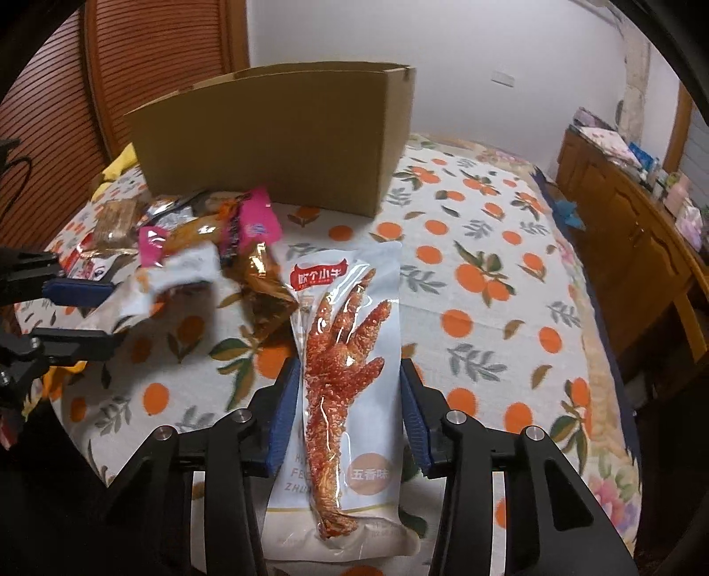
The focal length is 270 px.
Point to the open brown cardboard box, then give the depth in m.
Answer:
(275, 137), 0.184 m

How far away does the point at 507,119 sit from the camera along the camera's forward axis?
1.44 metres

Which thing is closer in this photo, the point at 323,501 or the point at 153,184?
the point at 323,501

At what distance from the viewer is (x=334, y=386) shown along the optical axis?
10.9 centimetres

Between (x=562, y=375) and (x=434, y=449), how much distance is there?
0.13 metres

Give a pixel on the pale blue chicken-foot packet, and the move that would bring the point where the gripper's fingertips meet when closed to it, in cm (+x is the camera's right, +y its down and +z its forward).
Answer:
(349, 354), offset (0.0, -1.0, -1.3)

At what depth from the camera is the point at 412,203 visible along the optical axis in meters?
0.24

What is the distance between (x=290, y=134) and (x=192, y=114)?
103 mm

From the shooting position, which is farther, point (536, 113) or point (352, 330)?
point (536, 113)

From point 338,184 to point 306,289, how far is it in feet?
0.38

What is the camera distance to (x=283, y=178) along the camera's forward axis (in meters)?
0.22

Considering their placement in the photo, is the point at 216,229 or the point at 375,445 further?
the point at 216,229

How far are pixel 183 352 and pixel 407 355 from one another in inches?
5.21

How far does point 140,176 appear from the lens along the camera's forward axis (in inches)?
13.07

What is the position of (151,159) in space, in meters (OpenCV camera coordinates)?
(-0.229, -0.156, 0.228)

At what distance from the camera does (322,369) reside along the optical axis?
0.11 m

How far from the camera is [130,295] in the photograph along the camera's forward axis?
9.7cm

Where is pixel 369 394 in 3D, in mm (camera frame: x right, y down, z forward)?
(9, 42, 107)

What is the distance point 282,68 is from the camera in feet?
1.01
